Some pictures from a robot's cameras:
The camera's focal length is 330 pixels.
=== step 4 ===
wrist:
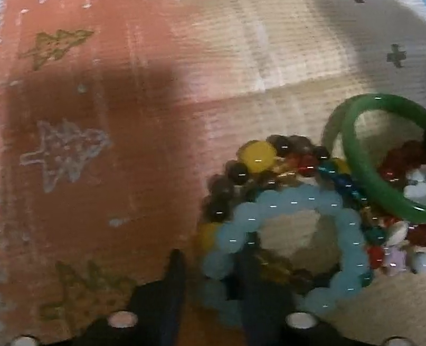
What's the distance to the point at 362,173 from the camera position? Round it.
13 cm.
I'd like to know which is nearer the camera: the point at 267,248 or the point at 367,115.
The point at 267,248.
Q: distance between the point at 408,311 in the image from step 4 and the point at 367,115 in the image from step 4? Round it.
10 cm.
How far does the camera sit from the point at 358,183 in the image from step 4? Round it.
13 cm.
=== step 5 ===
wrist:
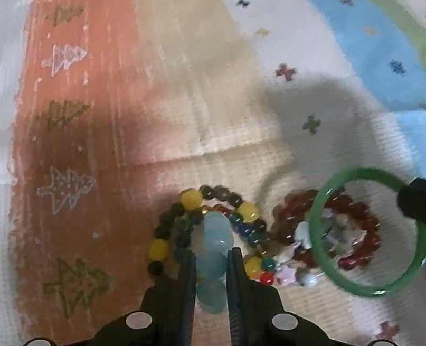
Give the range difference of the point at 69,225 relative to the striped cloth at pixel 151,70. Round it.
-7 cm.
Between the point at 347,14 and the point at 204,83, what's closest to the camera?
The point at 204,83.
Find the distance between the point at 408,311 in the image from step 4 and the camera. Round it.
12 cm.
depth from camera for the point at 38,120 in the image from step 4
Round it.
14 cm.
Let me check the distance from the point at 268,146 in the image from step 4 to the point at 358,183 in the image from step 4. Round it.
4 cm.
